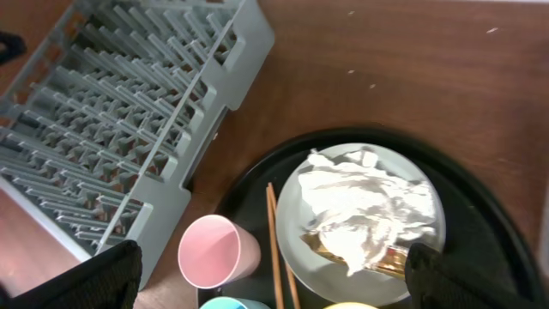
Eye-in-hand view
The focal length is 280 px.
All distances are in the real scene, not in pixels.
| distance from the spot at pixel (351, 291) to the spot at pixel (252, 160) | 0.22 m |
| depth to the spot at pixel (361, 238) | 0.29 m |
| the spot at pixel (252, 160) depth estimate | 0.42 m |
